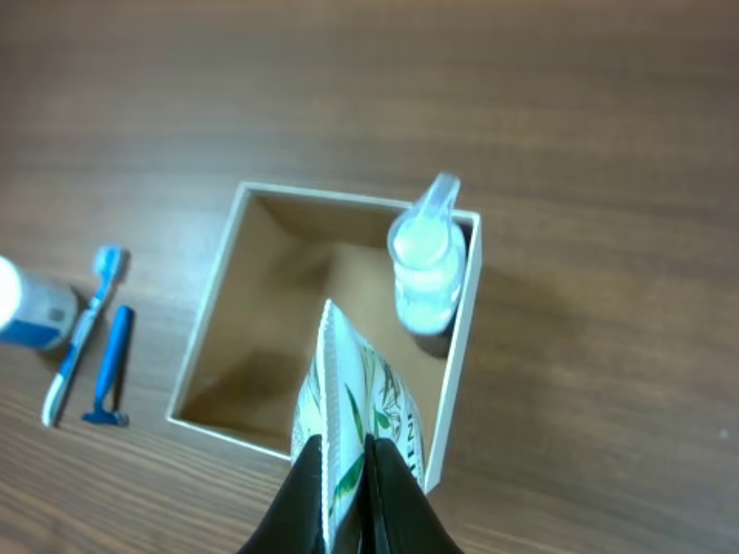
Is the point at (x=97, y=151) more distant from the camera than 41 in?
no
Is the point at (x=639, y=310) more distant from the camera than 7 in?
yes
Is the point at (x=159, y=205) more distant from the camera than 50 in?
no
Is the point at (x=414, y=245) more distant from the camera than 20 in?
no
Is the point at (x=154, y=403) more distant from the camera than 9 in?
yes
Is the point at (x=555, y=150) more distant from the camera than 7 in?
yes
